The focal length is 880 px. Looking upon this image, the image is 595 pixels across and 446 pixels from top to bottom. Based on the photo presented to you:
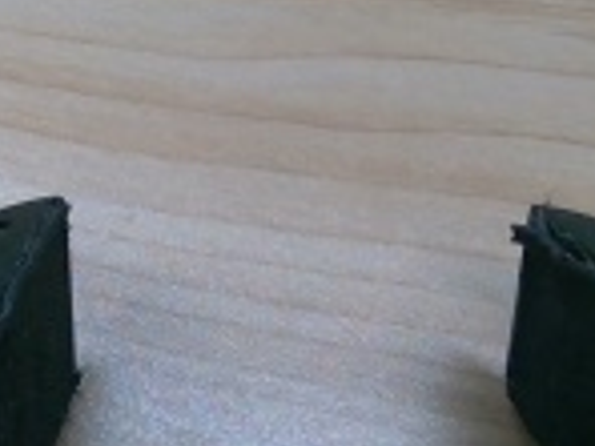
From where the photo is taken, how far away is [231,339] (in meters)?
0.11

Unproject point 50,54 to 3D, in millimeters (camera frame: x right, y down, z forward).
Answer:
(-40, -27, 140)

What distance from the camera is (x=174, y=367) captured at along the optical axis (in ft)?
0.35

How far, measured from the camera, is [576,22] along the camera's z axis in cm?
15.7

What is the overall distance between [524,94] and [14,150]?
81mm

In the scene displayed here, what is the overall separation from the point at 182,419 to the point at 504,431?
0.04 metres

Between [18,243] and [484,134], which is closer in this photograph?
[18,243]

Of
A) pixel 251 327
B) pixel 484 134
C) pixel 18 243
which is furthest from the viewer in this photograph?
pixel 484 134

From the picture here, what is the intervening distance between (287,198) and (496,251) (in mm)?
30

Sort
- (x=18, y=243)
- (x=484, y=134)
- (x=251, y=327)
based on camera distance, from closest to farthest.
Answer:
(x=18, y=243)
(x=251, y=327)
(x=484, y=134)

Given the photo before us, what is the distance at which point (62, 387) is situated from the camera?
9.6cm

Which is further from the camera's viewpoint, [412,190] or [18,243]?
[412,190]

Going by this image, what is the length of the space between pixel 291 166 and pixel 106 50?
38 millimetres

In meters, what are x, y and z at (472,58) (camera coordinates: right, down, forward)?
(0.029, -0.027, 0.148)

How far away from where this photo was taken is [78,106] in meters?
0.13

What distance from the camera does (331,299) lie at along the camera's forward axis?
116 millimetres

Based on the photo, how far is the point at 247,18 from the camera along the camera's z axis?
0.490ft

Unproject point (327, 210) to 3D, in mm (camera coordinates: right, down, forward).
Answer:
(4, -2, 125)

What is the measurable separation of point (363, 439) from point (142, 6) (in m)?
0.08

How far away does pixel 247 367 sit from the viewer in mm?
109

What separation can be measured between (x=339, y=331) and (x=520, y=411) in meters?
0.02

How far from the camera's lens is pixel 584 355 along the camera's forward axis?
3.31 inches
